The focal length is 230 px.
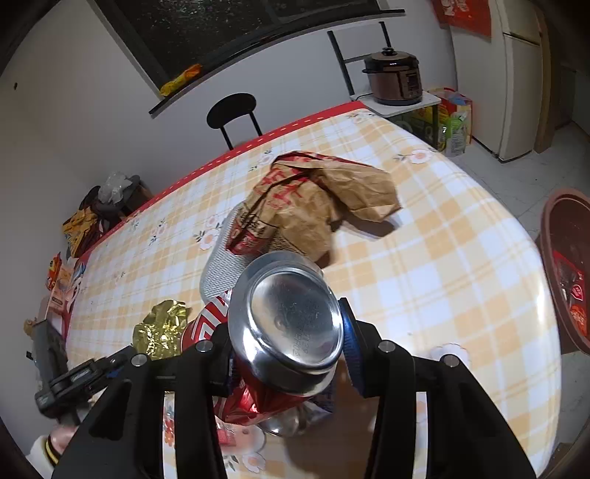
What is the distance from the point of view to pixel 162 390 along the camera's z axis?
0.062 meters

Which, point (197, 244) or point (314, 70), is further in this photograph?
point (314, 70)

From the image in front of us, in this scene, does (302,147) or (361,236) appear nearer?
(361,236)

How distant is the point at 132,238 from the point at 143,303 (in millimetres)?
256

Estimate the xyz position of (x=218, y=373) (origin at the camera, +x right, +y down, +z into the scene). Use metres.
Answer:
(-0.026, 0.044, 0.067)

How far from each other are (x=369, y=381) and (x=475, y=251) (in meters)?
0.159

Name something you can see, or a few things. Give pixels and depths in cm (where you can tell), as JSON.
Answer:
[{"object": "brown bin", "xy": [568, 272]}, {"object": "crumpled brown paper bag", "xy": [325, 199], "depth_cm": 21.9}, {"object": "black chair", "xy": [232, 110], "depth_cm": 82.0}, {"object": "crushed red can", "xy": [284, 313], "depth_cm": 8.8}, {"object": "gold wrapper", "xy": [162, 327], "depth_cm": 24.4}]

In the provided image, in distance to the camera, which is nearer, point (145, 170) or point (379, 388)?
point (379, 388)

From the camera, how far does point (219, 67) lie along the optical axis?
84.7 cm

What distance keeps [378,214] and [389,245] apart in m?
0.036

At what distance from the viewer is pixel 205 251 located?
0.319 meters

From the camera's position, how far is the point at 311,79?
1006mm

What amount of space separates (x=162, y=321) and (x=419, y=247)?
0.308 meters

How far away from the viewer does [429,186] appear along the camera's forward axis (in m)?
0.204

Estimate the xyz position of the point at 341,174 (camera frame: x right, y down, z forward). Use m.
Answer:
(0.044, -0.065, 0.199)

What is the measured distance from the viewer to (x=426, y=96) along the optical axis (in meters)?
0.838

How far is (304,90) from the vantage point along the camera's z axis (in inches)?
41.25

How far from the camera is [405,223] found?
21.0 cm
